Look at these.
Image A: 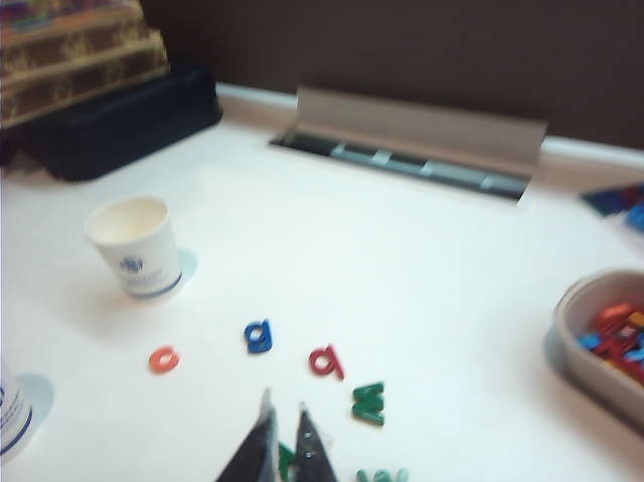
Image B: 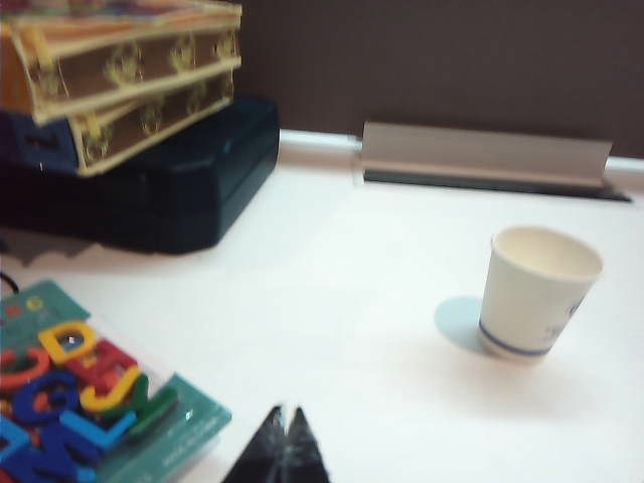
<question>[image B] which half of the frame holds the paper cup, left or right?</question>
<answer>right</answer>
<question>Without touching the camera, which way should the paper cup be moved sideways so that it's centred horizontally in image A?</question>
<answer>right</answer>
